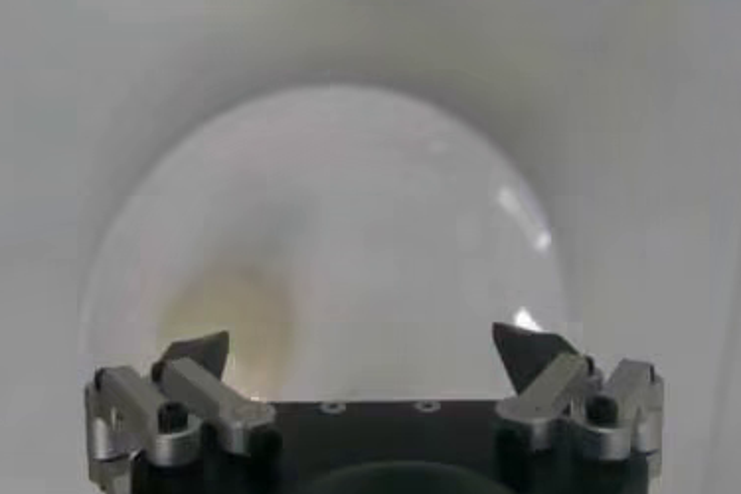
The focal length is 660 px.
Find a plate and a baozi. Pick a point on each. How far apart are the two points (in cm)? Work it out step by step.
Plate: pixel (350, 190), depth: about 41.5 cm
Baozi: pixel (222, 311), depth: about 40.2 cm
Offset across the image: about 10.8 cm
Depth offset = 41.5 - 40.2 = 1.3 cm
Total distance = sqrt(offset across the image^2 + depth offset^2) = sqrt(10.8^2 + 1.3^2) = 10.9 cm
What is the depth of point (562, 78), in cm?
45.2
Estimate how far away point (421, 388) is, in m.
0.433
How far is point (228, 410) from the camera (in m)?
0.155
